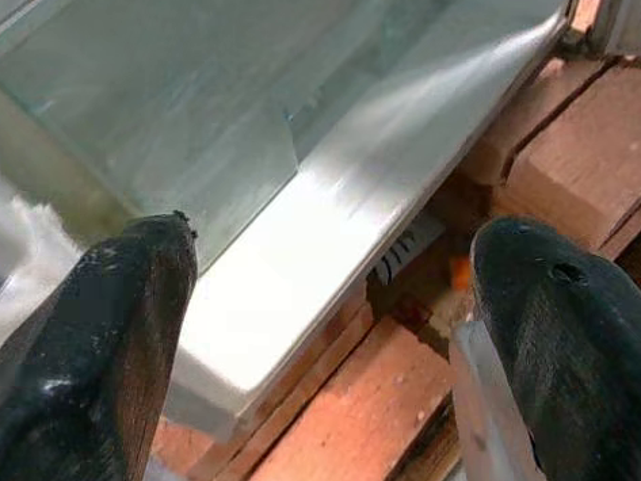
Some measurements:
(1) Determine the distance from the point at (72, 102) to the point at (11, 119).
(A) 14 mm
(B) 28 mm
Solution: B
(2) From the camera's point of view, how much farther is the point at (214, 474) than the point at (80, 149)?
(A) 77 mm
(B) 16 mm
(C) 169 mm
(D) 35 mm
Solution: C
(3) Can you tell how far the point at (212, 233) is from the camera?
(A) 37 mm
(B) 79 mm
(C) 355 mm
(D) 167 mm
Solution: C
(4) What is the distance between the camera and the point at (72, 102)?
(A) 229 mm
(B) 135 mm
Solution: A
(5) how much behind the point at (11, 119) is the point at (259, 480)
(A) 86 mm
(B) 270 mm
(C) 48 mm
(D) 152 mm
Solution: B
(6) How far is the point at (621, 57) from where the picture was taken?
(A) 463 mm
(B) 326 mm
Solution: A
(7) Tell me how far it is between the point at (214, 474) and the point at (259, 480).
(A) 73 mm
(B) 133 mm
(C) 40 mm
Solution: A
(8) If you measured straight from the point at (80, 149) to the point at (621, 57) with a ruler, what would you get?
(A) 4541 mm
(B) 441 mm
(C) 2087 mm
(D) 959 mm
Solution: B
